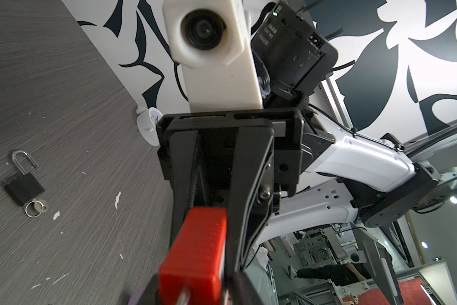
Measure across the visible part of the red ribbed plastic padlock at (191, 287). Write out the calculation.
True size ≈ 2.2 cm
Edge pixels: (158, 287), (222, 287)
Size in pixels = 222 − 158 = 64 px
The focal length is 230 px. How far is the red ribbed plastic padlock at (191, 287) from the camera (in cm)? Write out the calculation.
Distance from the camera = focal length × true size ÷ size in pixels = 230 × 2.2 ÷ 64 = 7.9 cm
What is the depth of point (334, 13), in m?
0.530
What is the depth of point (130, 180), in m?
0.455
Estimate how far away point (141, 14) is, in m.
0.578
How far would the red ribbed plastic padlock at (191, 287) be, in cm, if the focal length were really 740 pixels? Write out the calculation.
Distance from the camera = focal length × true size ÷ size in pixels = 740 × 2.2 ÷ 64 = 25.4 cm
